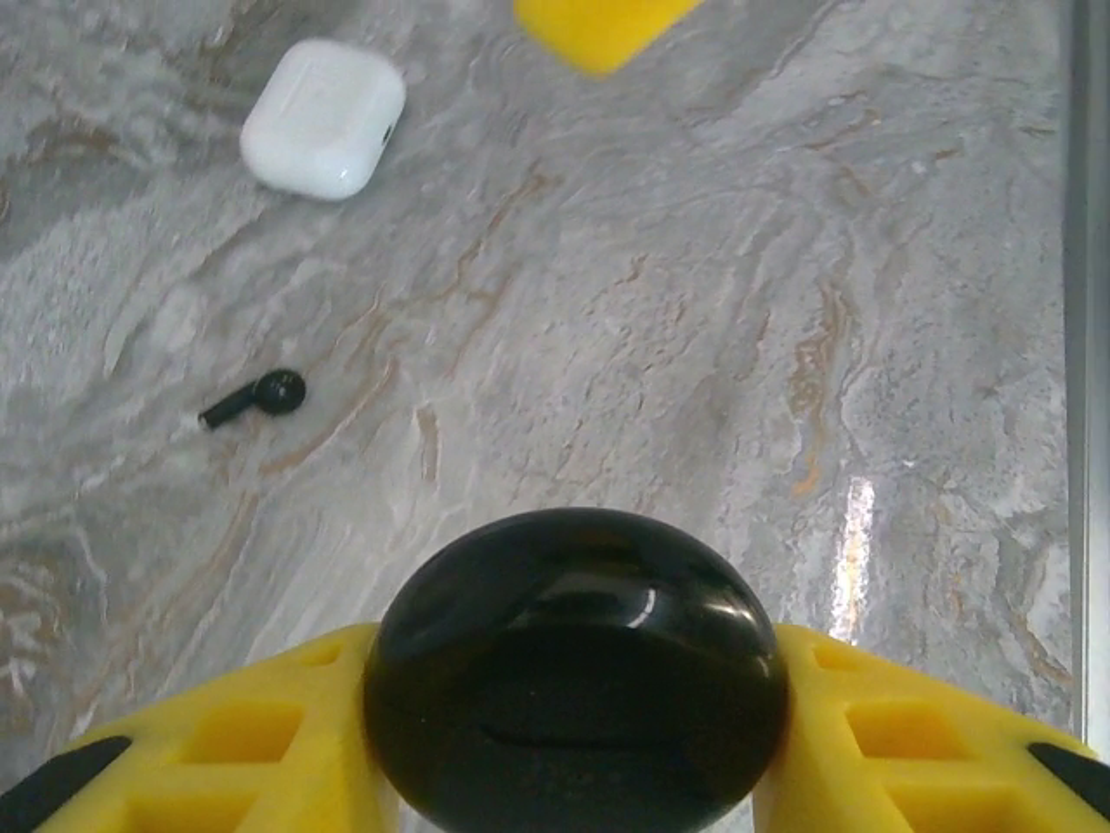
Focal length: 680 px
Input: Looking at the picture, what's the actual width of the white charging case at 318,129?
Output: approx. 4.3 centimetres
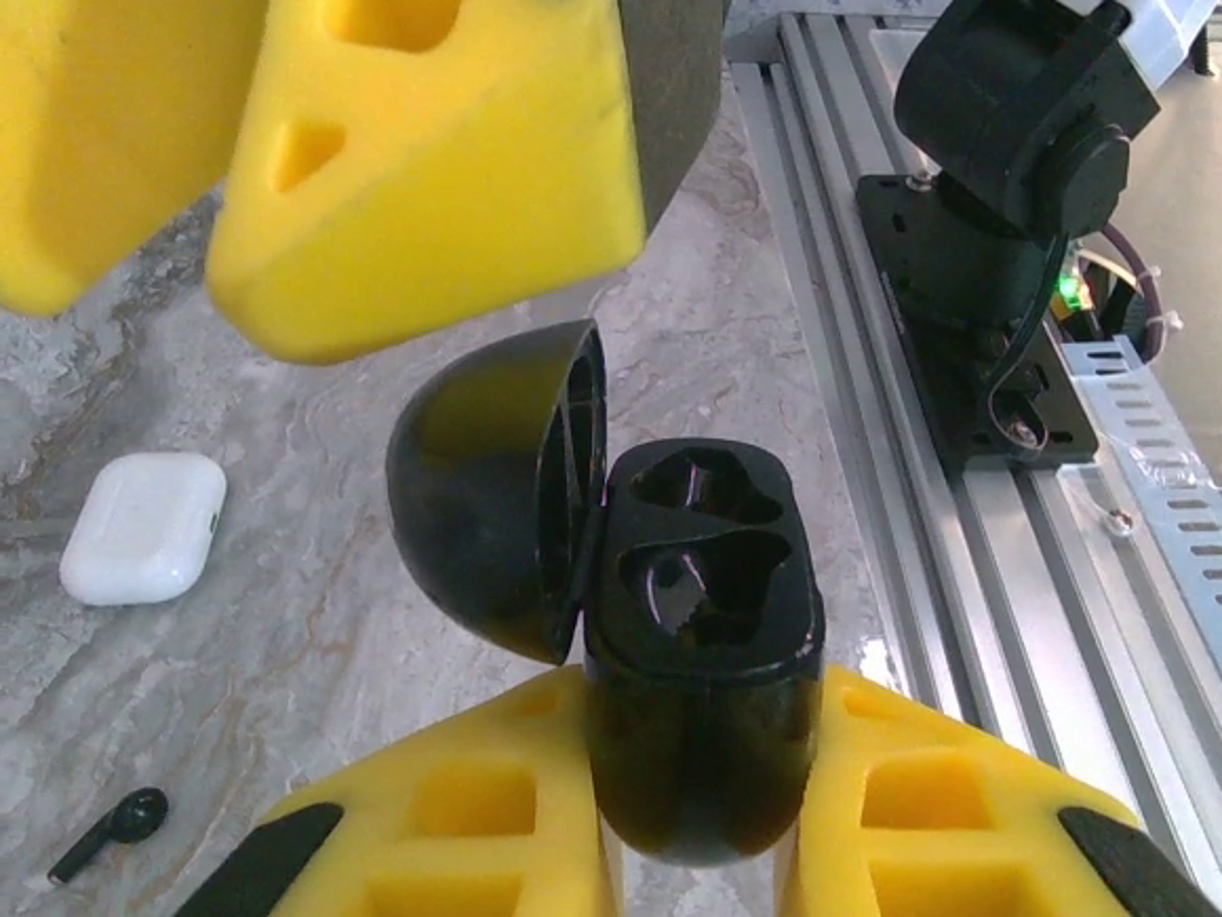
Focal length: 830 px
Input: Looking at the picture, what's the actual width of the white case at 138,549?
Output: approx. 4.5 centimetres
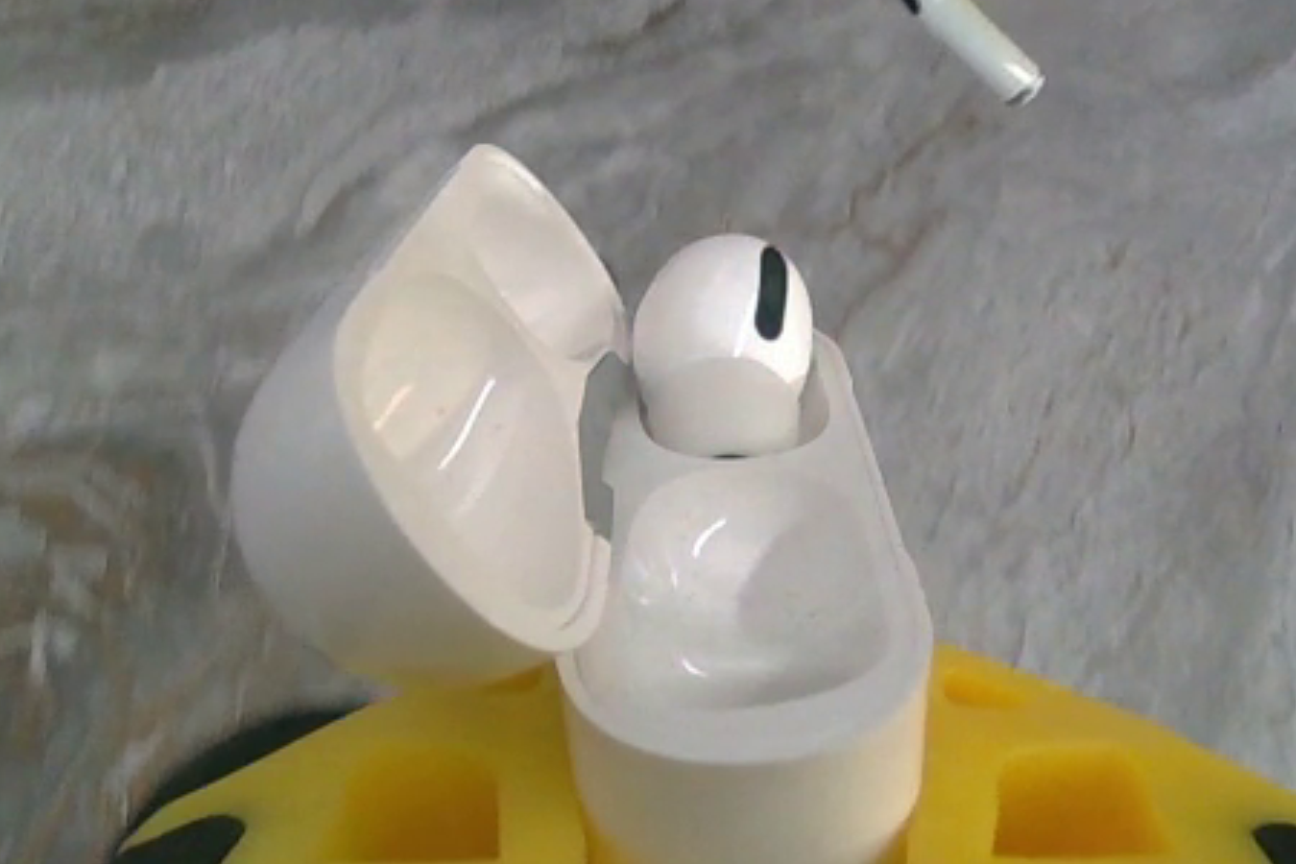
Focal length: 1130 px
Input: Looking at the picture, what's the actual width of the lid at 416,540?
Output: approx. 2.0 centimetres
